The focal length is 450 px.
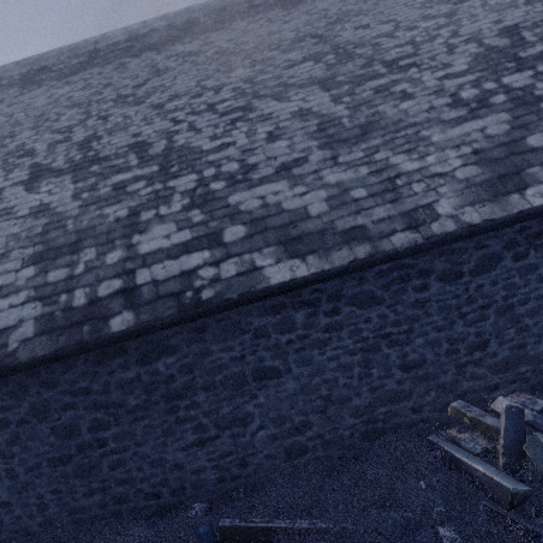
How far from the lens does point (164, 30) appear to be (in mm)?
11081

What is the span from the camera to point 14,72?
11014 mm

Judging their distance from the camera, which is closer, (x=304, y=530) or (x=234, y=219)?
(x=304, y=530)

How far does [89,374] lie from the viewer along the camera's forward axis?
19.6ft

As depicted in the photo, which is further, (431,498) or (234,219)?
(234,219)

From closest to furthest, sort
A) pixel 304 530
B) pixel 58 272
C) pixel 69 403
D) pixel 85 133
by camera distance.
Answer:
1. pixel 304 530
2. pixel 69 403
3. pixel 58 272
4. pixel 85 133

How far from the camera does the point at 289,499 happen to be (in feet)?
18.6

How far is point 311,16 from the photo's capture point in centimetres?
1035

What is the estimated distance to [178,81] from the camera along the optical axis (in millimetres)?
9506

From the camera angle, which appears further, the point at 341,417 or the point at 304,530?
the point at 341,417

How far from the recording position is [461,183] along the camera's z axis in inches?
248

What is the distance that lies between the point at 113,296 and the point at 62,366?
1.15 m

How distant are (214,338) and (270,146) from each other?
3.44m

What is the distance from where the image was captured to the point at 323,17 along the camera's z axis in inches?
401

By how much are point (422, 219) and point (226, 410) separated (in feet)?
11.9

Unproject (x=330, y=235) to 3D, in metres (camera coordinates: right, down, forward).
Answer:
(0.76, -0.49, 6.12)

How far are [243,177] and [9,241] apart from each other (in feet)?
12.9

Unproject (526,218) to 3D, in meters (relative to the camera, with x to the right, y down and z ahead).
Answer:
(3.18, -0.68, 5.89)

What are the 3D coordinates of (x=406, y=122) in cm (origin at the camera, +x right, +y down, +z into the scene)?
(212, -239, 731)

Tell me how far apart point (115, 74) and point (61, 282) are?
6.16 m

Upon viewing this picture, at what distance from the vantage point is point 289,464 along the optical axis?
6.37 metres

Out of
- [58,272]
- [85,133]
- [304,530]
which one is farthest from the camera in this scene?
[85,133]

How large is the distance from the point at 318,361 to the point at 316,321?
55 centimetres
